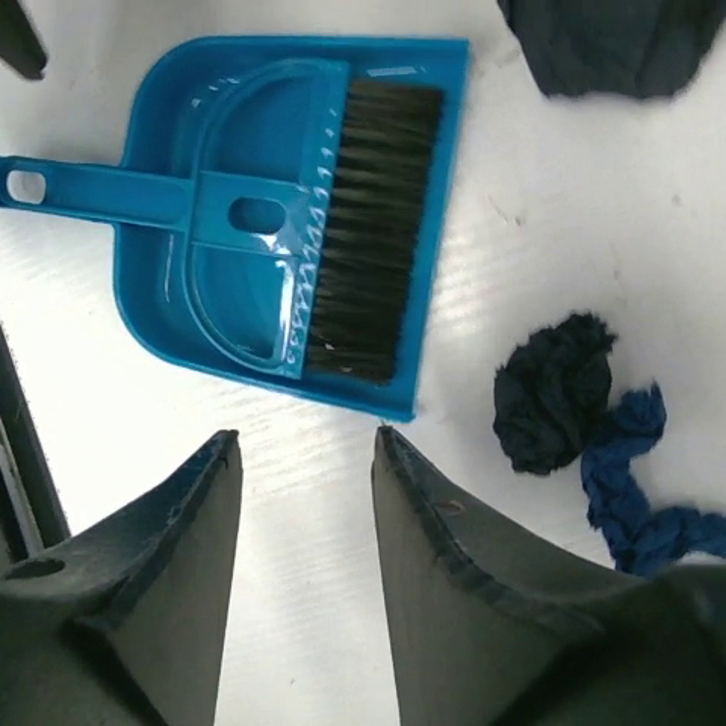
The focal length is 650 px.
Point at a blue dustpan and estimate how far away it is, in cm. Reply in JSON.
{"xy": [209, 200], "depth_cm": 22.9}
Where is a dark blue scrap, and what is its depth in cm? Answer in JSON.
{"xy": [651, 537], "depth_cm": 20.2}
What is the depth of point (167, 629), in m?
0.07
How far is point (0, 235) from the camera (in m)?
0.28
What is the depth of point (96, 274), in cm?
26.8
